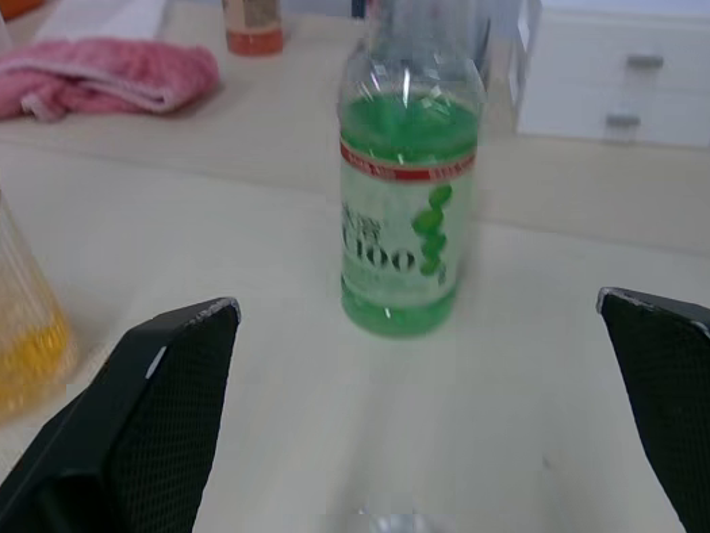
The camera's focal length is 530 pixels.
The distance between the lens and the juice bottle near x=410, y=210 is 0.228 metres.
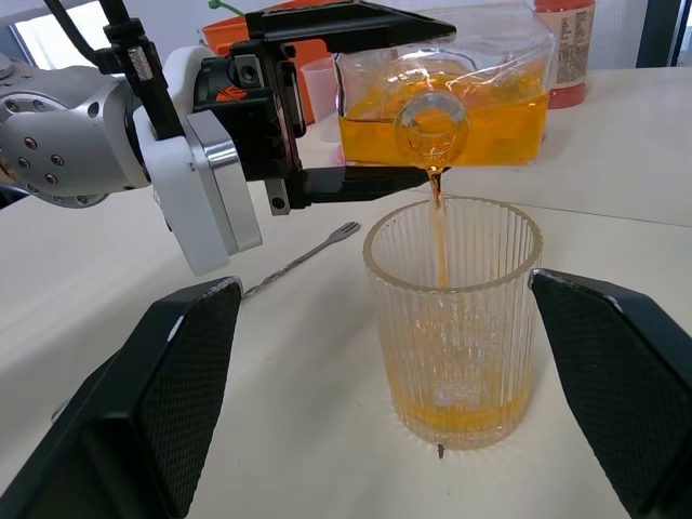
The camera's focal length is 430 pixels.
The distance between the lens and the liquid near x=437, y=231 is 0.198 metres.
